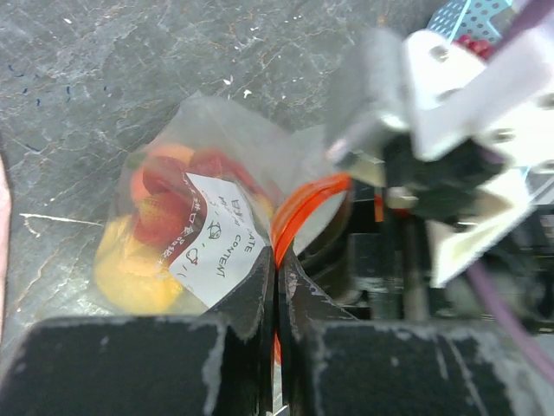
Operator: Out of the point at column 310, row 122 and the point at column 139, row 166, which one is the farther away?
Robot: point at column 310, row 122
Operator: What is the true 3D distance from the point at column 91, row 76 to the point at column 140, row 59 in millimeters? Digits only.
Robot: 51
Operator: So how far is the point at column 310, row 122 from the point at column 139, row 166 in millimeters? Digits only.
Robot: 206
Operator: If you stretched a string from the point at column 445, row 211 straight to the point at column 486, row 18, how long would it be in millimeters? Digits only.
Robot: 530
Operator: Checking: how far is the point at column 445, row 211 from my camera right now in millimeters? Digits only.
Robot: 89
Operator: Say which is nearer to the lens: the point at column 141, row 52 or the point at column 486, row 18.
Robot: point at column 141, row 52
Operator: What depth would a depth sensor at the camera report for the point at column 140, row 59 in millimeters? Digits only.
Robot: 342
